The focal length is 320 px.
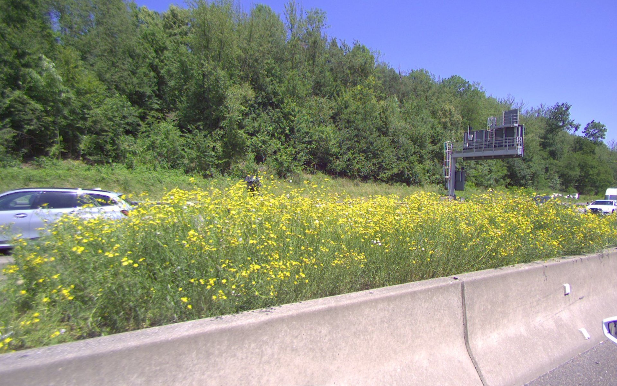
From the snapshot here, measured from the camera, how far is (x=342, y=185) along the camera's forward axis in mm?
34187

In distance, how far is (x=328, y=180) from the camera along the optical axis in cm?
3377

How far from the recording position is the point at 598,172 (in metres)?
76.9

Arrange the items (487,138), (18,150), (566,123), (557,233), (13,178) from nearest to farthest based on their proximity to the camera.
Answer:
(557,233) < (13,178) < (18,150) < (487,138) < (566,123)

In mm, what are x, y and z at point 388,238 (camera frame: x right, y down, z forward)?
(728, 390, 2942)

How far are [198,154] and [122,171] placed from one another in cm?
697

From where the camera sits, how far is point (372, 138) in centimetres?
4090

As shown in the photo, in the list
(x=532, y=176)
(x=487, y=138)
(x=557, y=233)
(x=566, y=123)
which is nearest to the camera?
(x=557, y=233)

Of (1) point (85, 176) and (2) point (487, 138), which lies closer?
(1) point (85, 176)

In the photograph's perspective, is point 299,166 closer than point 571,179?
Yes

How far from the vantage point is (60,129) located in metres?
26.3

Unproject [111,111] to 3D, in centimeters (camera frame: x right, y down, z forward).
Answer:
(-1669, -673, 2644)

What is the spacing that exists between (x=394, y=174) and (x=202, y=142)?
83.3ft

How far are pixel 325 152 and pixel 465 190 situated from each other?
22.5 m

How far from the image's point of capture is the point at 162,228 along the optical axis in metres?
2.14

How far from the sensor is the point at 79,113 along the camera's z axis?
2614cm

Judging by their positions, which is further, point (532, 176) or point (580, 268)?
point (532, 176)

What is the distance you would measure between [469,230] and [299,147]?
34.3 metres

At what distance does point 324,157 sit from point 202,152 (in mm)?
15515

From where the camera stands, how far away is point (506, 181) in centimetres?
6364

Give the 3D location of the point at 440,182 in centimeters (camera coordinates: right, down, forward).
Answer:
(1950, -190, 4771)

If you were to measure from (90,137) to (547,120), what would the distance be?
3678 inches

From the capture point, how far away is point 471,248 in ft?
10.5
